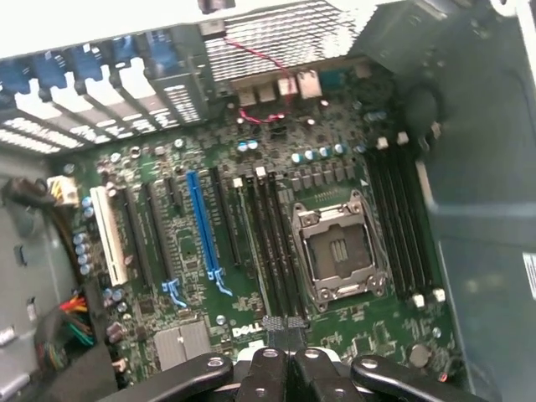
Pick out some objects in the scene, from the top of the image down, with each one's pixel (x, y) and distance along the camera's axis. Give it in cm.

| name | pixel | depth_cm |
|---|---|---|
| red wire | [270, 118] | 30.0 |
| black PCIe slot | [391, 156] | 31.5 |
| black PCIe slot | [406, 162] | 31.7 |
| black cable bundle | [23, 192] | 23.4 |
| black PCIe slot | [174, 194] | 29.3 |
| black PCIe slot | [223, 208] | 29.7 |
| black PCIe slot | [155, 217] | 29.2 |
| green computer motherboard | [226, 223] | 29.6 |
| white PCI slot | [107, 226] | 28.4 |
| black PCIe slot | [134, 232] | 29.0 |
| silver CPU socket | [336, 248] | 30.9 |
| black PCIe slot | [278, 256] | 30.3 |
| black PCIe slot | [399, 264] | 31.4 |
| blue PCIe slot | [214, 271] | 29.3 |
| black PCIe slot | [275, 282] | 30.2 |

